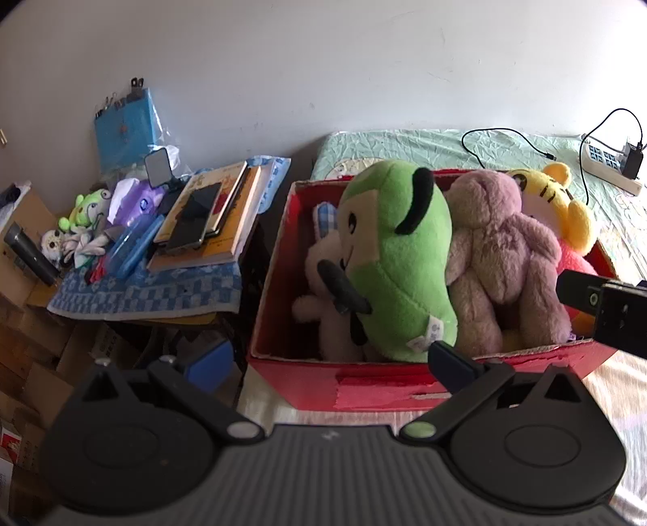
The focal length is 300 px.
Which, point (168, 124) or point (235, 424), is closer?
point (235, 424)

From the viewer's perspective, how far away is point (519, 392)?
0.077m

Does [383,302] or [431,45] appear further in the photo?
[431,45]

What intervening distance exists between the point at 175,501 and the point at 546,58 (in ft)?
2.539

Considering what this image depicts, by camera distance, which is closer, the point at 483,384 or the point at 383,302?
the point at 483,384

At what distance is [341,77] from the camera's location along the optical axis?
0.536 meters

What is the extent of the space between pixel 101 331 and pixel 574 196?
4.865ft

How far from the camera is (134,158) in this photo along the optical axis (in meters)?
0.602

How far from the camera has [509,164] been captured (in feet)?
1.564

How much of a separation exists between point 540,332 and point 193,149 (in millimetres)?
819

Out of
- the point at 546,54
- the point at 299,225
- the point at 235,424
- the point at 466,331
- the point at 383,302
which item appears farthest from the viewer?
the point at 546,54

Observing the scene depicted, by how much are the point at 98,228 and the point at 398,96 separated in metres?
0.764

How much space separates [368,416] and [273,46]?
659 mm

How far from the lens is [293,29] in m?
0.457

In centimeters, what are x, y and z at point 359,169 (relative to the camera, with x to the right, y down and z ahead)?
(4.7, -17.8, 52.0)

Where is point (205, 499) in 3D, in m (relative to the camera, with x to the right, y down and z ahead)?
(-0.022, 0.040, 0.037)

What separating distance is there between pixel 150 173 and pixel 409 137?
0.576 metres

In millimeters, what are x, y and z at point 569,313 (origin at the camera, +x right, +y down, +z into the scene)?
(171, 33, 166)

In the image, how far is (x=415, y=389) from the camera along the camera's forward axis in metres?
0.187

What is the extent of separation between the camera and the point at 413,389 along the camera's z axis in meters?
0.188

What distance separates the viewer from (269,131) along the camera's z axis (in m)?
0.652

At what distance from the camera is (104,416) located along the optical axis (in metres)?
0.051

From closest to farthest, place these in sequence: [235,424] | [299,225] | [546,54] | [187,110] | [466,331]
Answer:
[235,424], [466,331], [299,225], [546,54], [187,110]
